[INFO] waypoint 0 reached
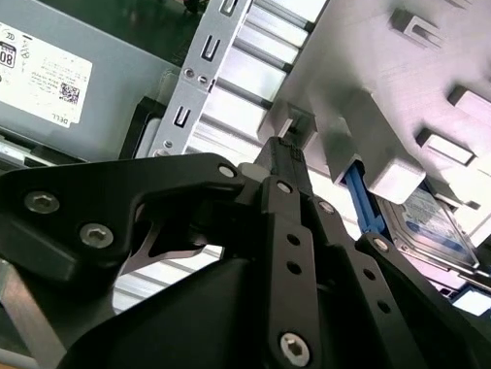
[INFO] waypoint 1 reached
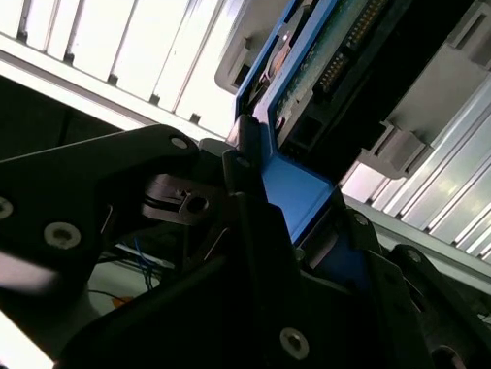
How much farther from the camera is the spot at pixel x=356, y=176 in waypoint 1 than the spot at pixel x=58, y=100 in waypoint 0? 17.7 centimeters
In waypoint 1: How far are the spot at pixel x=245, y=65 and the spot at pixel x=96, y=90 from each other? 13.8 centimeters
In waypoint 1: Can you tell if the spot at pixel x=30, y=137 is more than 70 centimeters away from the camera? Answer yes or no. yes
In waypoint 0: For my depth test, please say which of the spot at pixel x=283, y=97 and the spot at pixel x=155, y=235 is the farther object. the spot at pixel x=283, y=97
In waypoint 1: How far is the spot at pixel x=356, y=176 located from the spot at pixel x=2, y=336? 35.6 centimeters
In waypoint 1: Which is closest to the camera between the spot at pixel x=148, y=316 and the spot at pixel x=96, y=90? the spot at pixel x=148, y=316
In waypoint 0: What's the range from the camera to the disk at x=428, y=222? 31.2 centimeters
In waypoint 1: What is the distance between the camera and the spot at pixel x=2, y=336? 6.8 centimeters
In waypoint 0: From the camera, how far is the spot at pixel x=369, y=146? 28.1 centimeters
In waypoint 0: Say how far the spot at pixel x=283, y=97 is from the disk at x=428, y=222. 16.8 centimeters
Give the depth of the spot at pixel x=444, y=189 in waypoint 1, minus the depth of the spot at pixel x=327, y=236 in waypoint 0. 28.2 centimeters
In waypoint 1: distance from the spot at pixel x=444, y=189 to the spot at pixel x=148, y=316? 39.6 centimeters
